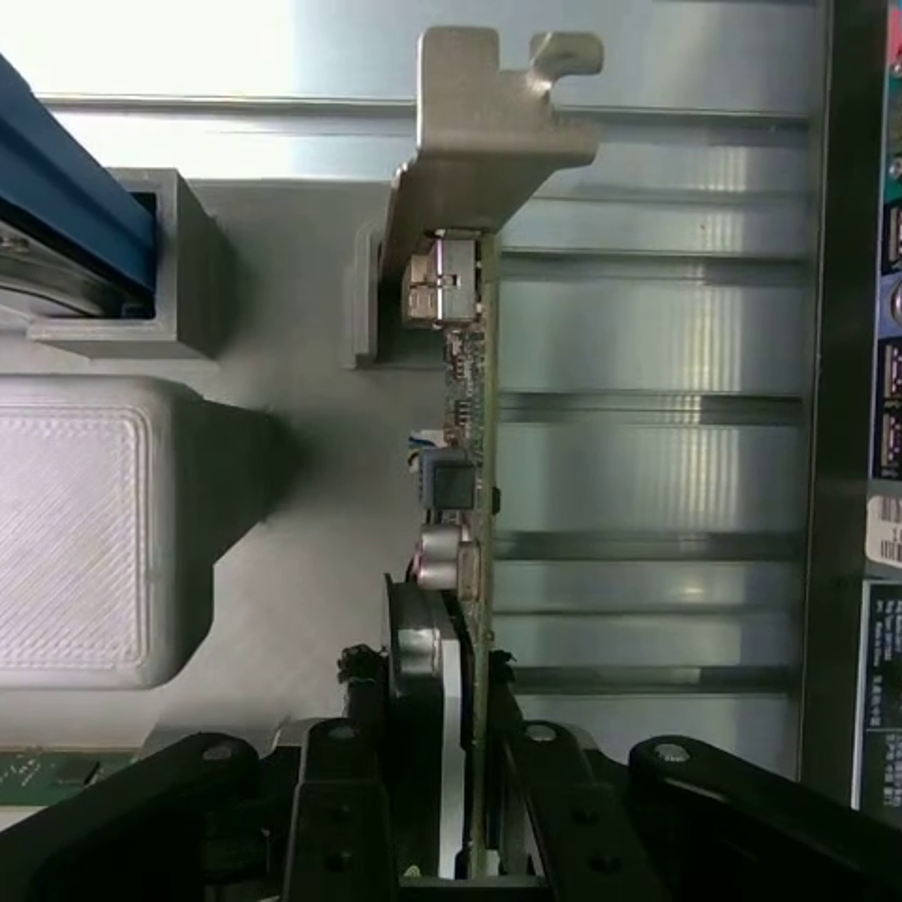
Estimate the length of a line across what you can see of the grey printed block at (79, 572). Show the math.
Actual size: about 2.7 cm
Edge pixels: (79, 376), (79, 688)
Apparent size = 688 - 376 = 312 px
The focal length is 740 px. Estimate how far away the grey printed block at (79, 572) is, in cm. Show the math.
Depth = focal length * actual size / apparent size = 740 * 2.7 / 312 = 6.4 cm
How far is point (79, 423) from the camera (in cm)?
6.3
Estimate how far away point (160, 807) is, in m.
0.089
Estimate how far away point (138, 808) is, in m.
0.088
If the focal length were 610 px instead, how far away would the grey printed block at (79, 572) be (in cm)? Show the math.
Depth = focal length * actual size / apparent size = 610 * 2.7 / 312 = 5.3 cm
